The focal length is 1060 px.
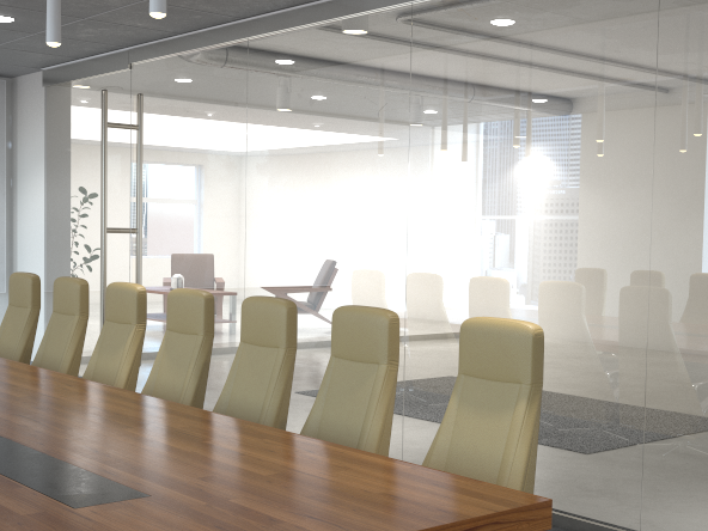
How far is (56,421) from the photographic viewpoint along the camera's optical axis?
471cm

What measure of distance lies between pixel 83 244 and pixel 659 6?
717 cm

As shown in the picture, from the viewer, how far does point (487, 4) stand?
268 inches

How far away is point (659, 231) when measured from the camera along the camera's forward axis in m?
5.82

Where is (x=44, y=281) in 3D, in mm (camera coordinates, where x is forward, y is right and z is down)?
(12001, -3464, 184)

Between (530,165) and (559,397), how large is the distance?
1.43 m

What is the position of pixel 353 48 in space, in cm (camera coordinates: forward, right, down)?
(784, 0, -159)

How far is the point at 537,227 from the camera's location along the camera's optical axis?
21.3 feet

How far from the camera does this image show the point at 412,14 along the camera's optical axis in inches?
289

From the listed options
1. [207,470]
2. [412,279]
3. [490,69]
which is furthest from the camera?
[412,279]

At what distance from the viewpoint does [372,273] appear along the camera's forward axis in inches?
302

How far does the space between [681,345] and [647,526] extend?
1056 mm

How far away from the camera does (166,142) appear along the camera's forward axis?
9912 mm

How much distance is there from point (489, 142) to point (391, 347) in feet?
7.61

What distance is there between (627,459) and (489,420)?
74.9 inches

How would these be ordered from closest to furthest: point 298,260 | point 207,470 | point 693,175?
point 207,470 < point 693,175 < point 298,260

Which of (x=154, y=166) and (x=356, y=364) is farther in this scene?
(x=154, y=166)

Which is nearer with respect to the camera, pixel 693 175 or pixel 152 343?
pixel 693 175

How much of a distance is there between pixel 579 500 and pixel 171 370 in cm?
254

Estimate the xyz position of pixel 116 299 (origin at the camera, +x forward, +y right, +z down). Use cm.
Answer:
(689, -153, 22)

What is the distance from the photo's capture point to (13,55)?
11062 mm

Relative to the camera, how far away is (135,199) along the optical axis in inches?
409

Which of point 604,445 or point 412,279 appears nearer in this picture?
point 604,445
